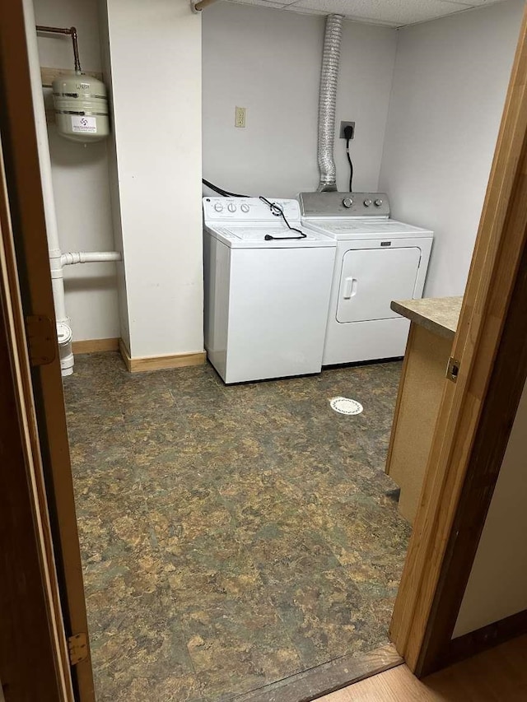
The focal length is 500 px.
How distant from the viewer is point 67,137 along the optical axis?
273 centimetres

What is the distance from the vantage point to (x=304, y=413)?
2.78 metres

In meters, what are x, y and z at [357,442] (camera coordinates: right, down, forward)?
(0.47, 0.46, 2.54)

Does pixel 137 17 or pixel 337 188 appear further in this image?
pixel 337 188

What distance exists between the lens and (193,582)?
1.70 m

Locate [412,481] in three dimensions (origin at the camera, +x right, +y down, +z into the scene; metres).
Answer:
(0.57, 0.50, 1.95)

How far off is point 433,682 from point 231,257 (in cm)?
205

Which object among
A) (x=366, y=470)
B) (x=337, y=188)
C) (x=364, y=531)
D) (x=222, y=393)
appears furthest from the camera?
(x=337, y=188)

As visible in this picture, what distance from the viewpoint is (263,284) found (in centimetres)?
286

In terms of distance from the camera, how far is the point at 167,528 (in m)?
1.92

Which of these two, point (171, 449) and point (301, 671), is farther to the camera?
point (171, 449)

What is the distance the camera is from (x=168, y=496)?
6.84 ft

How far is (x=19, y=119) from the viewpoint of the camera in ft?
2.43

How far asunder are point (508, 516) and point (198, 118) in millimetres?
2430

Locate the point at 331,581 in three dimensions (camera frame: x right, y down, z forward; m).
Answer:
(0.23, 0.79, 1.73)

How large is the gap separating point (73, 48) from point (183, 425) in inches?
81.7

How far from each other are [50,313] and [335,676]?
1243 millimetres

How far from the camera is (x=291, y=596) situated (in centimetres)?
167

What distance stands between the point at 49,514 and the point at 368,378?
253cm

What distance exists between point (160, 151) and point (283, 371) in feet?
4.75

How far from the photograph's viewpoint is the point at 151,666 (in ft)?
4.64

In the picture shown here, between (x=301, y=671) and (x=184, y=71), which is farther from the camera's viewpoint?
(x=184, y=71)

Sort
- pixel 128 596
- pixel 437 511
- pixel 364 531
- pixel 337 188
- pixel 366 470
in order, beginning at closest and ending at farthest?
pixel 437 511 < pixel 128 596 < pixel 364 531 < pixel 366 470 < pixel 337 188
